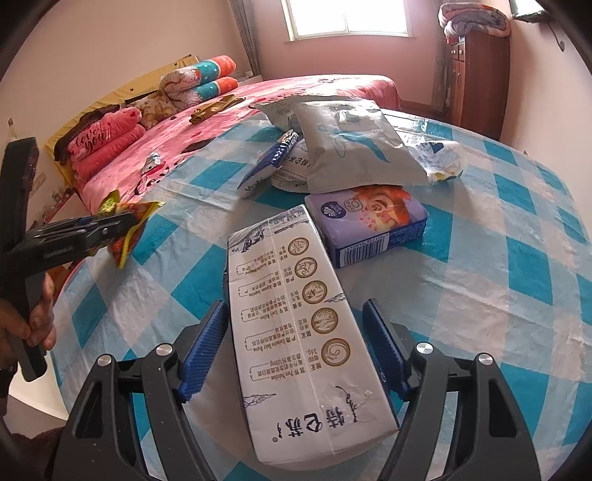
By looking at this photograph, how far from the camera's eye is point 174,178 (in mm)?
274

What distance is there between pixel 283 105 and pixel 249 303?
309 mm

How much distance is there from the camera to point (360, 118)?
17.2cm

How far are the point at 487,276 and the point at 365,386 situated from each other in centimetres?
12.3

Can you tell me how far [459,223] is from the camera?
0.153m

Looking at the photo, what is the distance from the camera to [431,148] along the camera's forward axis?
0.189 metres

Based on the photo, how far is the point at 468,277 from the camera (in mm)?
123

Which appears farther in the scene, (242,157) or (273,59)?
(273,59)

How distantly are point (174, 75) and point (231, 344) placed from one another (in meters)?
2.227

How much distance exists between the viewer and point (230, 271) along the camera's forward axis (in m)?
0.124

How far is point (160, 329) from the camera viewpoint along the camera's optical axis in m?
0.134

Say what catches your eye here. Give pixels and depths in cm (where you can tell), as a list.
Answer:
- white milk carton [292, 333]: 9.2 cm
- blue-white wrapper [269, 162]: 17.8 cm
- purple tissue pack [370, 221]: 13.5 cm
- small clear bag [440, 158]
- grey mailer bag [347, 147]: 15.3 cm

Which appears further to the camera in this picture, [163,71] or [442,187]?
[163,71]

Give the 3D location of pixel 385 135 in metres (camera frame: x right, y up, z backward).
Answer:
(0.071, 0.090, -0.160)

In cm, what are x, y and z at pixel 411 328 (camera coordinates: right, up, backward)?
(6.5, -4.7, -11.3)

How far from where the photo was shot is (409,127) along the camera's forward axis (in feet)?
0.902

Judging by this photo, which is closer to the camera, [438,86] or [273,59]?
[438,86]

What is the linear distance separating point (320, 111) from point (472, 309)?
202 millimetres
